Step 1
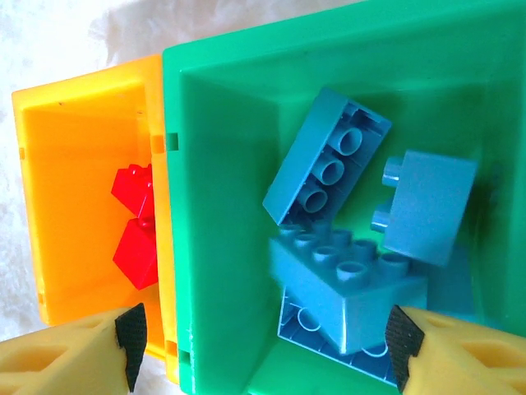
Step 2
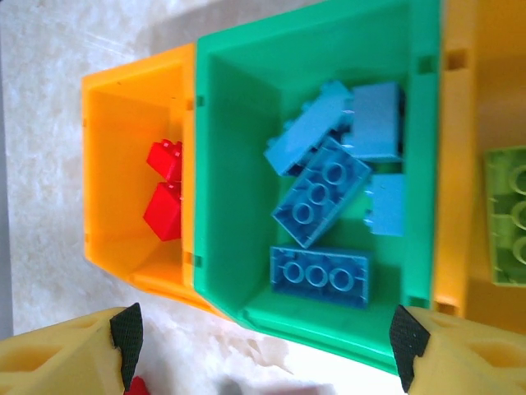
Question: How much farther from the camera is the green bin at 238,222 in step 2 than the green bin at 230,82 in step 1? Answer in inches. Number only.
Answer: 2.7

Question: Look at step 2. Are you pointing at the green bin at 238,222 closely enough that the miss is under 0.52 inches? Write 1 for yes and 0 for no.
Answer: 0

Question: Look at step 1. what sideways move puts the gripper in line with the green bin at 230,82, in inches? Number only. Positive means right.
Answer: -0.5

